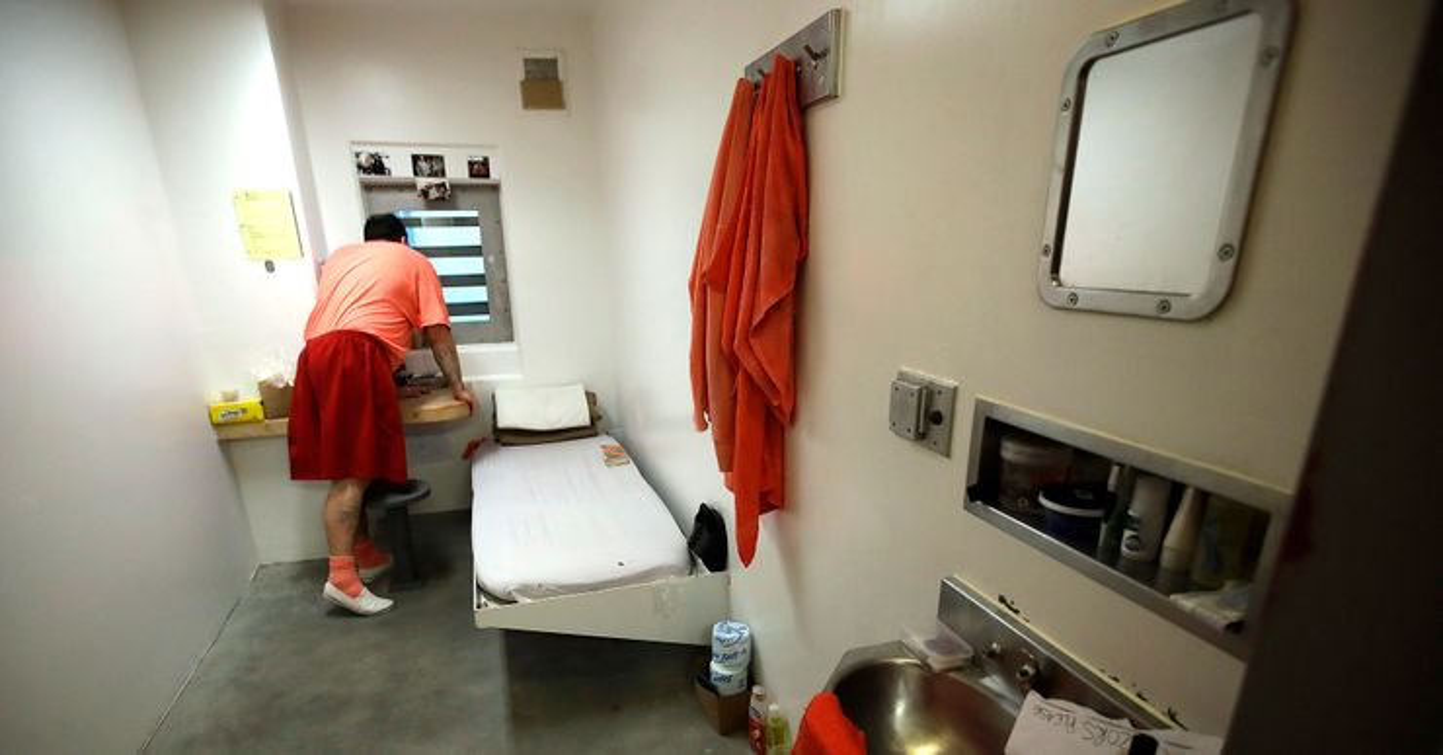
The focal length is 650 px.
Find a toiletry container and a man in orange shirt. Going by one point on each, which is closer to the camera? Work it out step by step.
Toiletry container: pixel (1116, 512), depth: about 90.9 cm
Man in orange shirt: pixel (363, 391), depth: about 255.9 cm
Depths: 90.9 < 255.9
Answer: toiletry container
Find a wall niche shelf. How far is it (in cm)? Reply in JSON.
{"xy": [1085, 555], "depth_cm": 92.0}
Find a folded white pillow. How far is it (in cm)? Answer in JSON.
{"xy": [543, 408], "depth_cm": 343.1}
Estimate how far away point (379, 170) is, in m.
3.10
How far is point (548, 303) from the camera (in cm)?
351.5
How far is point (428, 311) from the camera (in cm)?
287.5
